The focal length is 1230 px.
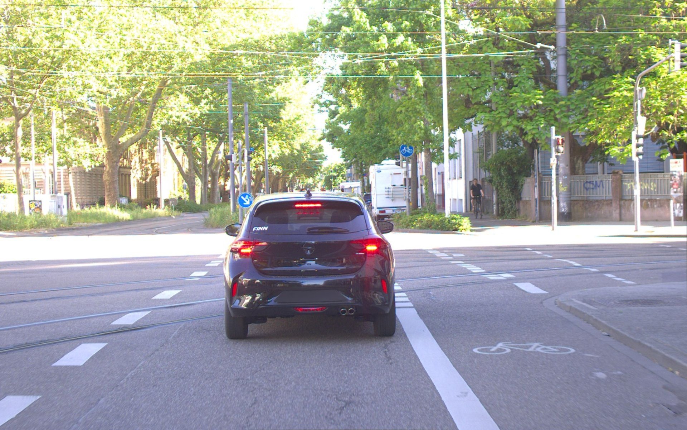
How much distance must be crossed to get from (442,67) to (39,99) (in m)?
27.1

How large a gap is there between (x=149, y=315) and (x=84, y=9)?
4488 cm

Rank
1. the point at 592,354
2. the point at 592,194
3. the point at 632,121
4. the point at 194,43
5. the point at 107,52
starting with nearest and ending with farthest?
the point at 592,354 < the point at 632,121 < the point at 592,194 < the point at 107,52 < the point at 194,43

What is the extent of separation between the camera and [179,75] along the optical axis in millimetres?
79120

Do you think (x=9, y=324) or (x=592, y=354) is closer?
(x=592, y=354)

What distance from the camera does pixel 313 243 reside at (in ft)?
37.2

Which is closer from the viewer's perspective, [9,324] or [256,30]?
[9,324]

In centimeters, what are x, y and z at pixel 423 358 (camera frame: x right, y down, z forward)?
(73, 131, 1094)

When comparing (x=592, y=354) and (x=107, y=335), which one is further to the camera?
(x=107, y=335)

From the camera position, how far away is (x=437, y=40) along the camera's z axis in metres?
46.0

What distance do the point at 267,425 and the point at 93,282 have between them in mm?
13284

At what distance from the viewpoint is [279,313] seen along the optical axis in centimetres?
1120

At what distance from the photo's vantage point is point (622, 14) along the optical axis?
148ft

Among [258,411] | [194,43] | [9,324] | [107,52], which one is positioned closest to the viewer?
[258,411]

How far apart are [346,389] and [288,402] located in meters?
0.71

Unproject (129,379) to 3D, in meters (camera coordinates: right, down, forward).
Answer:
(-1.72, 1.36, 9.96)

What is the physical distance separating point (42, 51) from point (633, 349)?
5059cm

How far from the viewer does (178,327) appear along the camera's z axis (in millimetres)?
13494

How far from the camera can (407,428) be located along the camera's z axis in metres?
7.78

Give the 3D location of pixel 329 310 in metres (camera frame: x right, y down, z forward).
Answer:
(-0.10, 0.91, 11.23)

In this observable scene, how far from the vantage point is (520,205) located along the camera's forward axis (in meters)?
52.5

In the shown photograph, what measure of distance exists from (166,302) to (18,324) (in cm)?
272

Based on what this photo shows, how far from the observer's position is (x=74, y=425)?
801cm
